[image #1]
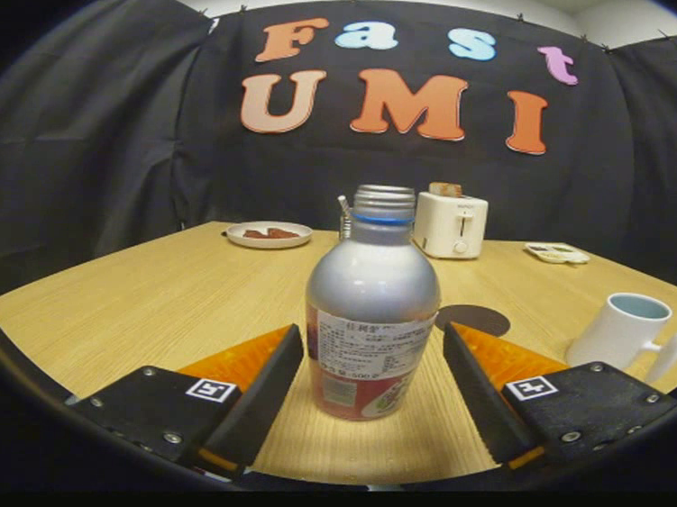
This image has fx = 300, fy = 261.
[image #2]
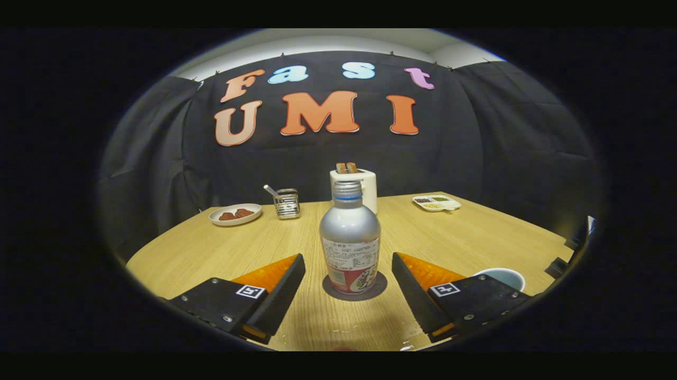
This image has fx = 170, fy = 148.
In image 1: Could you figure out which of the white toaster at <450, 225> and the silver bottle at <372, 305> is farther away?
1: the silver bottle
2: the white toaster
2
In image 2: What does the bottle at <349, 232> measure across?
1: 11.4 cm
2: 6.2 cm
2
